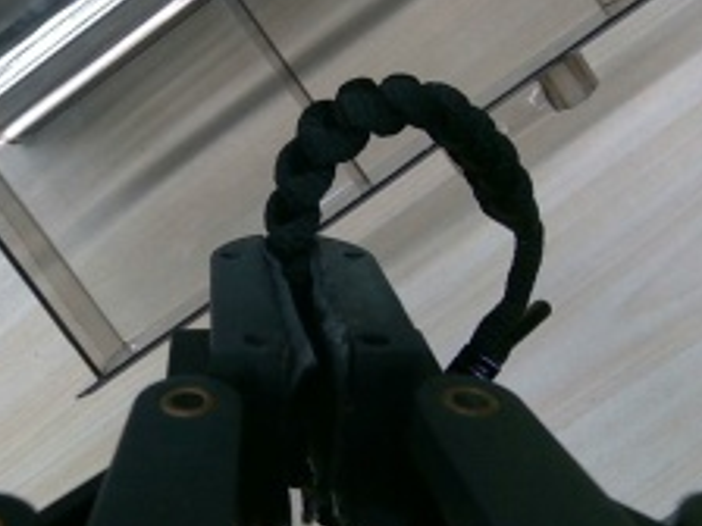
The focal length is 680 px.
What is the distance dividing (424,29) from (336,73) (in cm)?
3.3

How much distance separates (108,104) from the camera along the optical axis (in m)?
0.226

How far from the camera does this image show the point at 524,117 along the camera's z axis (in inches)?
9.60

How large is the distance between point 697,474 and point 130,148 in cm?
22.5

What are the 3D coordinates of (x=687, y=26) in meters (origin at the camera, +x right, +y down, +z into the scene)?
(0.111, -0.080, 0.248)

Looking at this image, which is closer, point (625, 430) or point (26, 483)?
point (26, 483)

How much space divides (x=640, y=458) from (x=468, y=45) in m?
0.154

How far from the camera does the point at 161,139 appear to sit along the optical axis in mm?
229

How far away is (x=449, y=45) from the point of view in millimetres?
239

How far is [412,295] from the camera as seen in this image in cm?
24.3

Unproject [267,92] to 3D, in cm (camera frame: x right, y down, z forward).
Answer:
(-2.9, -5.9, 23.3)

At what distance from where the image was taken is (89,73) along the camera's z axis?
0.735 feet

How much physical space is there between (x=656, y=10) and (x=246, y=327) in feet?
0.718

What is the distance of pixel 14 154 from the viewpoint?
0.223 m

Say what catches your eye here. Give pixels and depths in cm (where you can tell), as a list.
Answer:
- box [227,42]: 23.0 cm
- black braided cord bracelet [493,173]

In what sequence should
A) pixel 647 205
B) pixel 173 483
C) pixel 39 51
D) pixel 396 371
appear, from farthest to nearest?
pixel 647 205, pixel 39 51, pixel 396 371, pixel 173 483

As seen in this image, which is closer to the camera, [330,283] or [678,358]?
[330,283]

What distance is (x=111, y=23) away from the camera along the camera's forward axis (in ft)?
0.732
